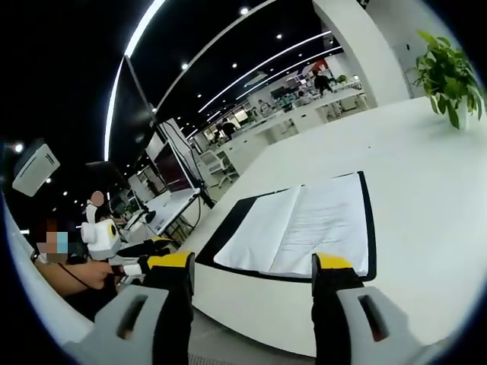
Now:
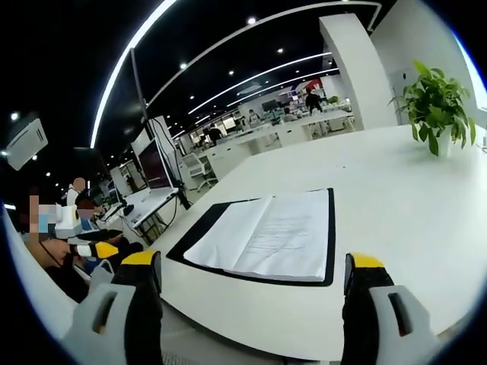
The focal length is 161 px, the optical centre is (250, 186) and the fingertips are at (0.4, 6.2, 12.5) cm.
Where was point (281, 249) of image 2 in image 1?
[319, 243]
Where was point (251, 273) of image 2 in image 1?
[290, 273]
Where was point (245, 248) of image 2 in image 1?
[280, 246]
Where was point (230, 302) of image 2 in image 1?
[269, 306]
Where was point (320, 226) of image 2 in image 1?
[358, 214]
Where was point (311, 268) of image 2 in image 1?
[354, 262]
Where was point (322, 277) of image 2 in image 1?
[365, 271]
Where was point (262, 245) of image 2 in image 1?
[299, 241]
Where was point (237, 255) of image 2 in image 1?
[273, 254]
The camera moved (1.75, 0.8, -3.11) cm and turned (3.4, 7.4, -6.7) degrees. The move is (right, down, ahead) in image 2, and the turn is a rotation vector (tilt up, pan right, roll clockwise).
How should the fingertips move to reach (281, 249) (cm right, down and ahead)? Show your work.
Same point in image 1: (319, 243)
Lens distortion: too large to triangulate
Depth ≈ 31.0 cm
Right of the camera ≈ 6.4 cm
Down from the camera ≈ 13.0 cm
From the fingertips = (right, down, depth) - fingertips = (6.4, 13.0, 31.0) - (0.4, 6.2, 12.5) = (6.0, 6.8, 18.5) cm
Between the fingers? no
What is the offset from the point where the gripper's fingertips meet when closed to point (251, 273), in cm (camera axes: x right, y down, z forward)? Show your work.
Same point in image 1: (290, 273)
Lens distortion: too large to triangulate
Depth ≈ 28.0 cm
Right of the camera ≈ 0.2 cm
Down from the camera ≈ 17.0 cm
From the fingertips = (right, down, depth) - fingertips = (0.2, 17.0, 28.0) - (0.4, 6.2, 12.5) = (-0.2, 10.8, 15.5) cm
Between the fingers? no
